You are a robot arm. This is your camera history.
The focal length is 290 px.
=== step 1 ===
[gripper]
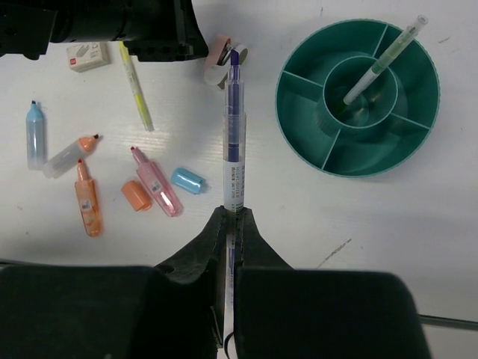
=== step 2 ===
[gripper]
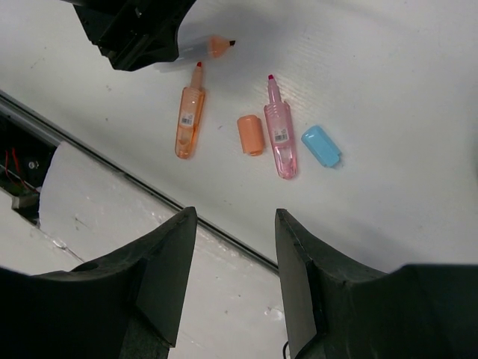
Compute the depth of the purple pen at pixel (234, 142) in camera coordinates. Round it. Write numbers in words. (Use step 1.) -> Five inches
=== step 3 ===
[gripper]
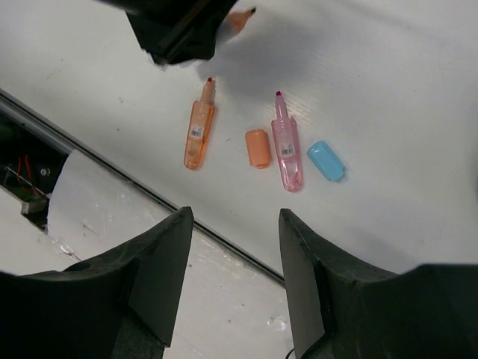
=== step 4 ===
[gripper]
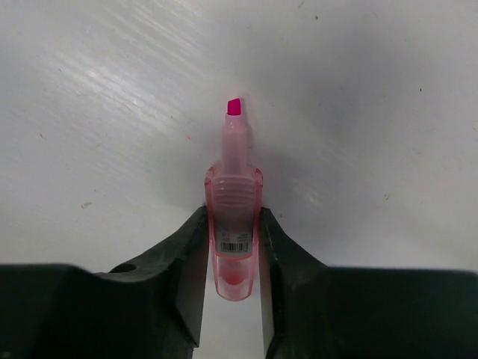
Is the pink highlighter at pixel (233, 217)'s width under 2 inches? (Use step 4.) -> Yes
